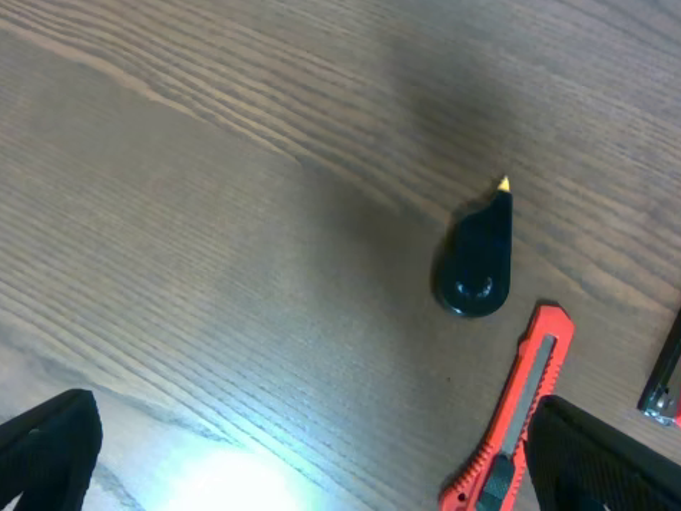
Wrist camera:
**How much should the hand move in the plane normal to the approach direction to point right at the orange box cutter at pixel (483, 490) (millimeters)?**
right: 103 mm, then down: 173 mm

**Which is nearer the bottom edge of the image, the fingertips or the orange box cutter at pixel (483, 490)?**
the orange box cutter at pixel (483, 490)

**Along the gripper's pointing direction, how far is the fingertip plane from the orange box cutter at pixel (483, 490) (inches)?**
~4.5 in

